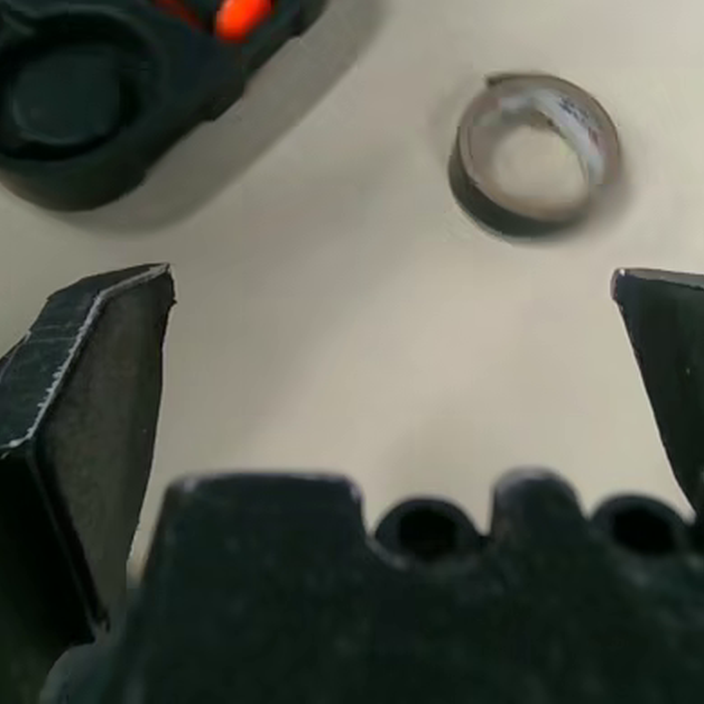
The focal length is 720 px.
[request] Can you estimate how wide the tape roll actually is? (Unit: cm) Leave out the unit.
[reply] 5.0
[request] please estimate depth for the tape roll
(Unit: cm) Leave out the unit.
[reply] 23.3
